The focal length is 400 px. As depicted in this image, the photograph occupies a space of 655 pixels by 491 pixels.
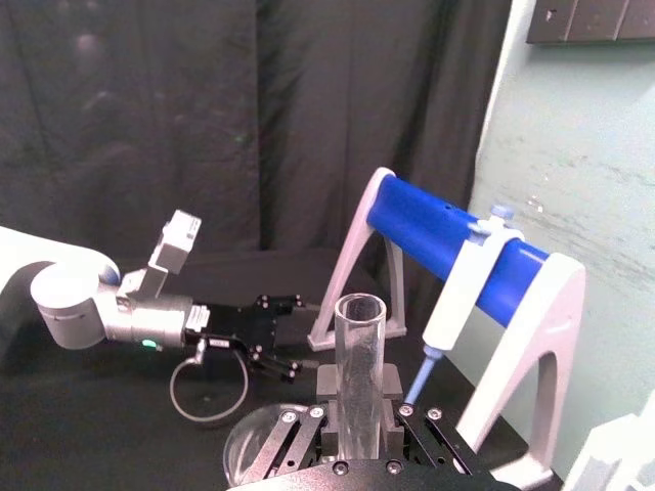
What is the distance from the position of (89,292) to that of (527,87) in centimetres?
84.0

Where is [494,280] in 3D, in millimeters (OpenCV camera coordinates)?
(149, 31, 357)

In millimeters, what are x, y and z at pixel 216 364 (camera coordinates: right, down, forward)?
(-153, 165, 559)

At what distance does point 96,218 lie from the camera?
784 mm

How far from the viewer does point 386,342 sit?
2.165 feet

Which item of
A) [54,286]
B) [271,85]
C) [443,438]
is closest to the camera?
[443,438]

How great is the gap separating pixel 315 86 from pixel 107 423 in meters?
0.66

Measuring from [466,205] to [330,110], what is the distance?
1.340 feet

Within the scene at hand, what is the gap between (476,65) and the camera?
0.83 metres

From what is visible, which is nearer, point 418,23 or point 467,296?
point 467,296

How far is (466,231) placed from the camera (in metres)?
0.39

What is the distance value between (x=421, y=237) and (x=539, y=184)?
483 mm

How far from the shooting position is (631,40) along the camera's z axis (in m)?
0.60

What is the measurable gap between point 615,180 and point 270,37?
0.65 m

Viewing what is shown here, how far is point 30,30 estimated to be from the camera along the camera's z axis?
0.64 m

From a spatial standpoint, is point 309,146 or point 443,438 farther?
point 309,146

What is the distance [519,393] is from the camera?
0.90 metres

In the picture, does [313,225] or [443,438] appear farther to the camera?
[313,225]

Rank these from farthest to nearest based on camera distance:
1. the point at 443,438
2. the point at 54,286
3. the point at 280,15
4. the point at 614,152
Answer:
the point at 280,15, the point at 614,152, the point at 54,286, the point at 443,438

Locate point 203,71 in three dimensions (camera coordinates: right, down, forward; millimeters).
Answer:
(-222, -315, 719)

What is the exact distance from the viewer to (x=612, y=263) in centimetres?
67.4

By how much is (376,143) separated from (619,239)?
483mm

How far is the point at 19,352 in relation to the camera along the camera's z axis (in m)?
0.54
